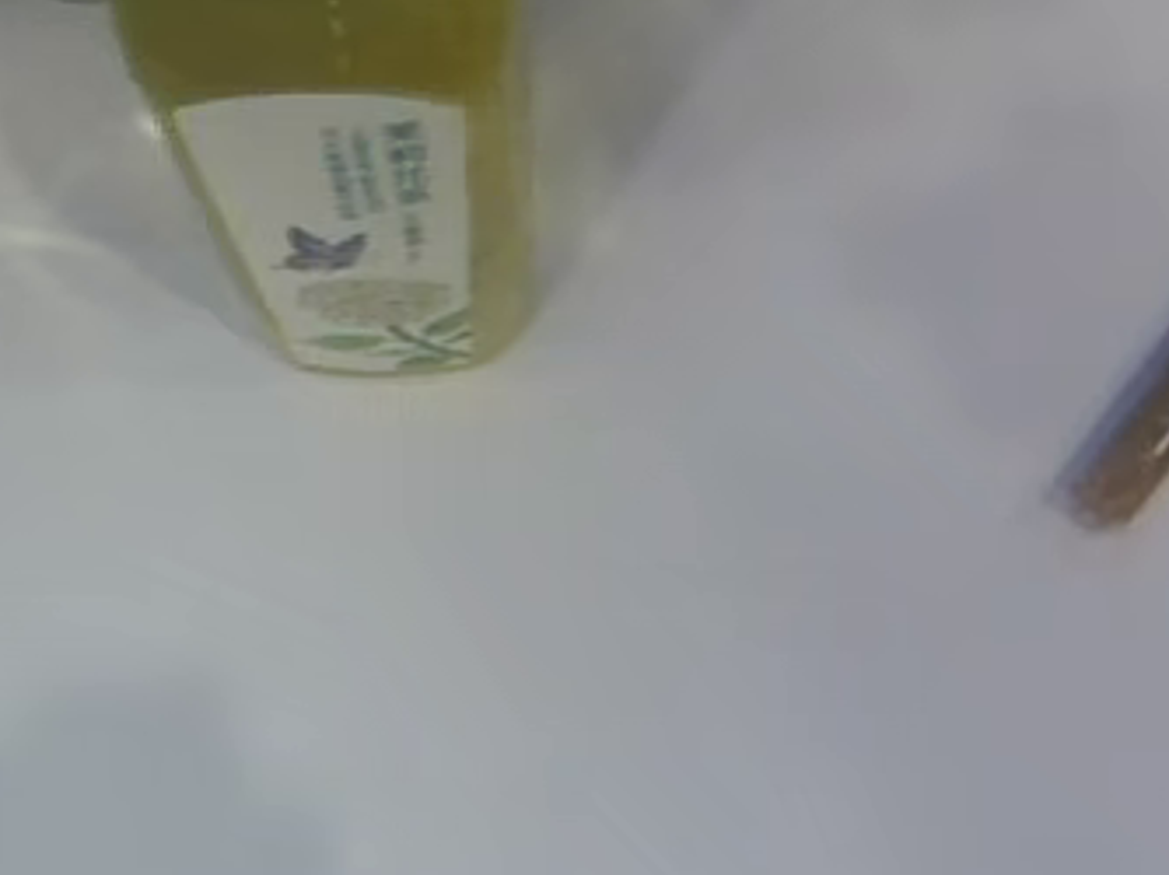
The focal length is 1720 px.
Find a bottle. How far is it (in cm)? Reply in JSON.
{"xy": [316, 8], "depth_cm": 23.6}
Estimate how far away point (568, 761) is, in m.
0.36
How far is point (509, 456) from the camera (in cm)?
37.0
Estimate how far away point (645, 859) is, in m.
0.35
